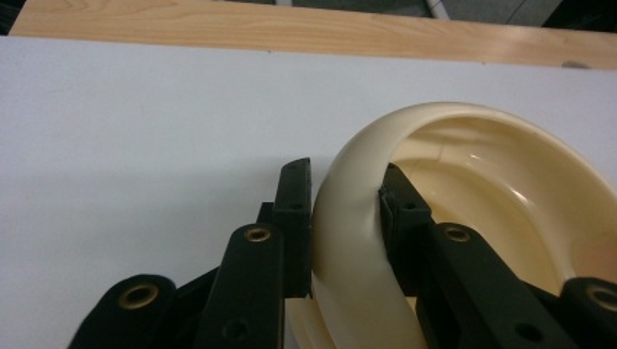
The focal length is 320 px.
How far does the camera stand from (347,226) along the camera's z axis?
85mm

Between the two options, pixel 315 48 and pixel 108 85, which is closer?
pixel 108 85

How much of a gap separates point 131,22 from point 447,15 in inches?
65.27

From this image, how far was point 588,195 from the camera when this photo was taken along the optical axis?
15.5cm

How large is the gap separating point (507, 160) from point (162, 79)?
0.742 feet

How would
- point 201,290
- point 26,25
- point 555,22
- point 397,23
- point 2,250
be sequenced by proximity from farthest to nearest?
point 555,22, point 397,23, point 26,25, point 2,250, point 201,290

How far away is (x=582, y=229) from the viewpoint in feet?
0.521

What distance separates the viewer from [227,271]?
0.061 m

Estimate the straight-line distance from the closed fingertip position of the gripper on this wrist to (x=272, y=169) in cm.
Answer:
9.3

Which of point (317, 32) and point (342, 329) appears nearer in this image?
point (342, 329)

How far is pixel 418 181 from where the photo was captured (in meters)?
0.176

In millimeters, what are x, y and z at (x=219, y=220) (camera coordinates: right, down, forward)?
(-50, 25, 177)

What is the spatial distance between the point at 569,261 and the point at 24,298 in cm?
26.7

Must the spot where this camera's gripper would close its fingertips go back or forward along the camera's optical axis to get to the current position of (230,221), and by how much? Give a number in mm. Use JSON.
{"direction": "forward", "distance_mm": 64}

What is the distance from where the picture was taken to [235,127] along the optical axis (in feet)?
0.697

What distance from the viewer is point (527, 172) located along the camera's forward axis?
168 millimetres

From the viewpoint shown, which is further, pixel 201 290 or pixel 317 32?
pixel 317 32

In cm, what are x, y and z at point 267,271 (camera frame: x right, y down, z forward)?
(-0.8, 1.9, 6.1)

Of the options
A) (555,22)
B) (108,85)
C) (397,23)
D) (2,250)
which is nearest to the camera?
(2,250)

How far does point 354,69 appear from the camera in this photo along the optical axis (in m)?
0.262

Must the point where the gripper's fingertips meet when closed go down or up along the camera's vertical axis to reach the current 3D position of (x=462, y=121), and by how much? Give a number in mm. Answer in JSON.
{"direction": "up", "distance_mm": 33}

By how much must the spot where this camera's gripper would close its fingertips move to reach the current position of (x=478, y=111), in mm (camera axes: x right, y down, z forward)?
(68, -37, 30)

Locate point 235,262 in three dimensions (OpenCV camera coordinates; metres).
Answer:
(-0.015, 0.018, 0.064)

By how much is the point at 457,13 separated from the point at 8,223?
1865mm

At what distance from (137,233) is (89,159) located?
0.190 feet

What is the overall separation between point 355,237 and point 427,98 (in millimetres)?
210

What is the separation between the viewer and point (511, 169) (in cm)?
17.0
